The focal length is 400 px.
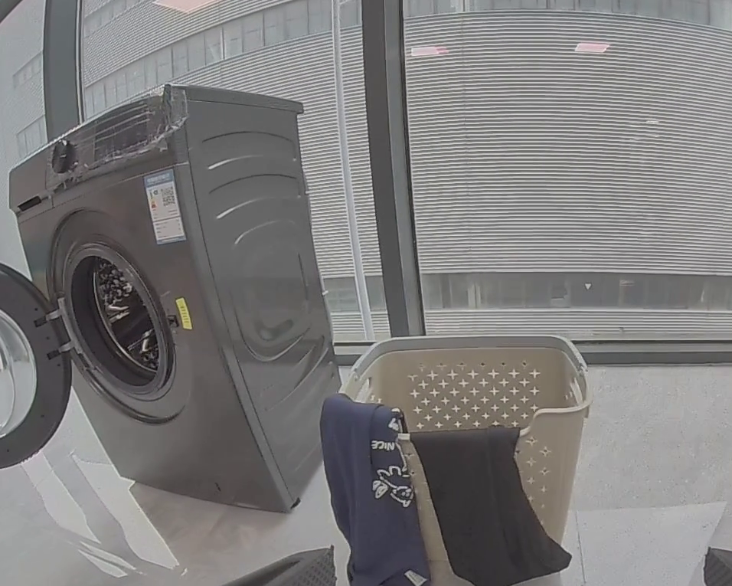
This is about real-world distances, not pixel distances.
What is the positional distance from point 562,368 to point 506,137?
79.1 cm

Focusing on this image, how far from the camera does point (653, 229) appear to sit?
1043mm

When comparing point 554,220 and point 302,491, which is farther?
point 554,220

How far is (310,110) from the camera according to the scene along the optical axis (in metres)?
1.286

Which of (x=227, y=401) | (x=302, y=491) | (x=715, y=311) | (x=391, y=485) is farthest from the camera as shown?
(x=715, y=311)

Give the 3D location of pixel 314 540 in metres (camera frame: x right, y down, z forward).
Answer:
(-0.136, 0.495, 0.750)

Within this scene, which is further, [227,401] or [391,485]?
[227,401]

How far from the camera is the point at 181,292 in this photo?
2.254ft

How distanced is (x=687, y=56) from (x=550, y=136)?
508 millimetres

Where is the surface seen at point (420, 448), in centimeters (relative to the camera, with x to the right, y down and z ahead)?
(6.7, 21.0, 51.7)

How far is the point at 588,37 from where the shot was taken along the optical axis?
0.954m

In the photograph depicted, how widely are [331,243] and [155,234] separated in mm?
786

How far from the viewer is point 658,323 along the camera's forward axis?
1.120 metres

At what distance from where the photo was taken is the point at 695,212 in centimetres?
97.2

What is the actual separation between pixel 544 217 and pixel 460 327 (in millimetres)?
478

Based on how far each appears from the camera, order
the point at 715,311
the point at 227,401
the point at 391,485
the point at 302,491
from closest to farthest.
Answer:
the point at 391,485, the point at 227,401, the point at 302,491, the point at 715,311

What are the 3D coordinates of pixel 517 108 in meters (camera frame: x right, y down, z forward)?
(0.416, -0.569, 1.094)

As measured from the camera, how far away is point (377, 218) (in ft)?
3.935

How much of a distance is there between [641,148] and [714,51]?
407 mm

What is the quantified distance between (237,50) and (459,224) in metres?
0.968

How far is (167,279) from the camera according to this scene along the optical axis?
0.691 metres

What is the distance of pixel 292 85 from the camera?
4.193ft

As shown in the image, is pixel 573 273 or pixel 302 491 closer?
pixel 302 491
